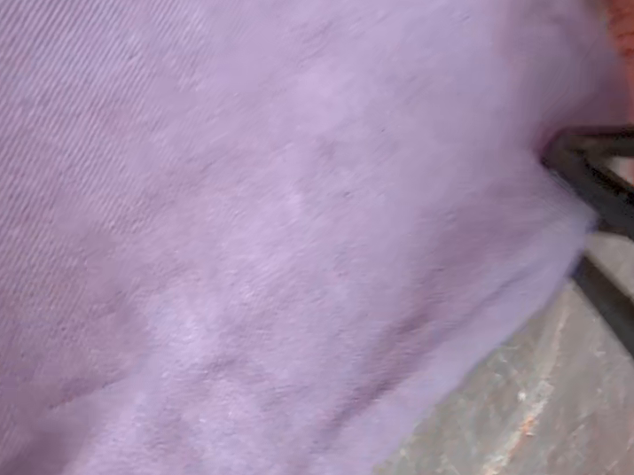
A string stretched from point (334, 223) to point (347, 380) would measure 5 cm.
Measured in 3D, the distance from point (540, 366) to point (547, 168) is 8 cm.
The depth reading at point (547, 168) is 30 cm.
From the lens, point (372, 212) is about 21 cm away.
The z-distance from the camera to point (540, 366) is 31 cm.
